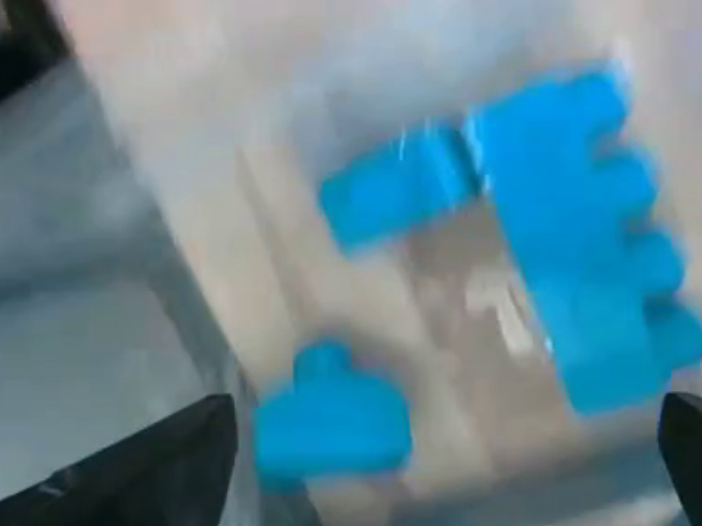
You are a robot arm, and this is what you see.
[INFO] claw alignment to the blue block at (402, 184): left: 1.3 cm / up: 2.7 cm
